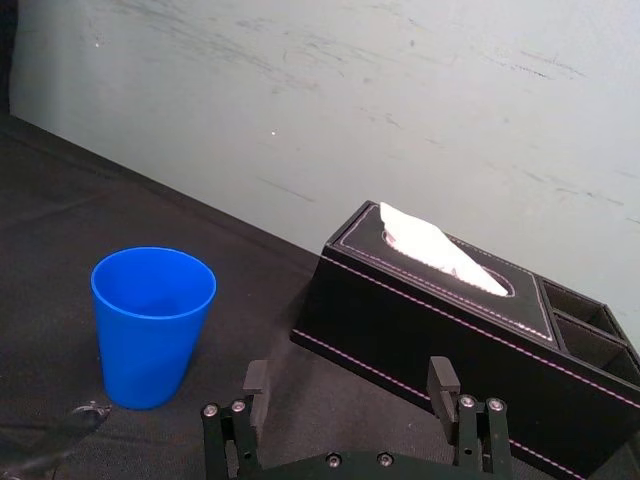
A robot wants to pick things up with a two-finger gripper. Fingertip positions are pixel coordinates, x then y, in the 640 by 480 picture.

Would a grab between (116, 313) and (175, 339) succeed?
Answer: No

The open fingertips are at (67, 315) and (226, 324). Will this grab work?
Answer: Yes

